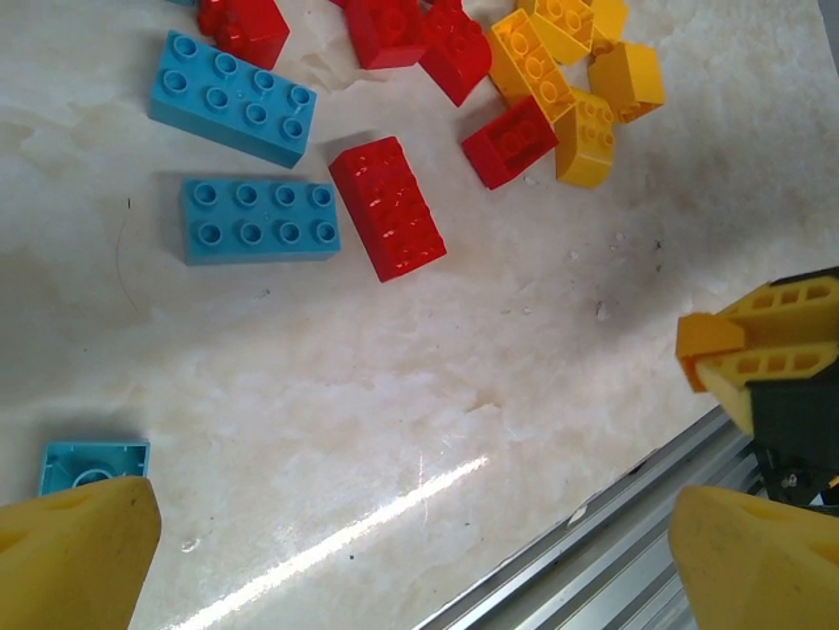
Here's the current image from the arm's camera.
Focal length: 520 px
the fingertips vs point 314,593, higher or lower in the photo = higher
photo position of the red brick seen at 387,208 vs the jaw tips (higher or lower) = higher
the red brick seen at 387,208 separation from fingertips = 6.9 in
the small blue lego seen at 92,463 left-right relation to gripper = left
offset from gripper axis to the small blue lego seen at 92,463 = 4.5 in to the left, then 2.1 in down
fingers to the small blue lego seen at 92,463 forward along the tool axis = 2.7 in
